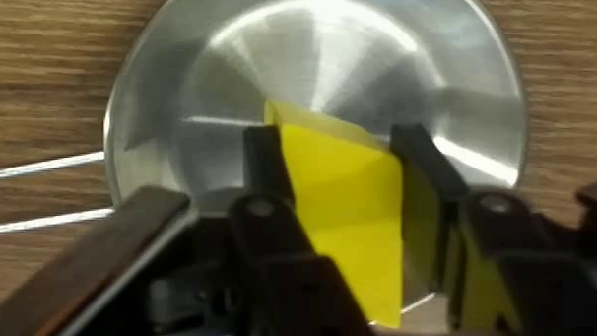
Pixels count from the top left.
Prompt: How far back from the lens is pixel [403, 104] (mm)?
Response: Maybe 249 mm.

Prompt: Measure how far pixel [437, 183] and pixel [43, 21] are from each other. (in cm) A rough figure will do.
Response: It's about 15 cm.

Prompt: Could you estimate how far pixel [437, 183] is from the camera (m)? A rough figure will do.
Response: Maybe 0.15 m.

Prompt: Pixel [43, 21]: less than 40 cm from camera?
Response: Yes

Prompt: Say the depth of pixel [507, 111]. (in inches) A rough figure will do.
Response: Its depth is about 10 in.

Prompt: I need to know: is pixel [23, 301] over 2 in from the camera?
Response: Yes

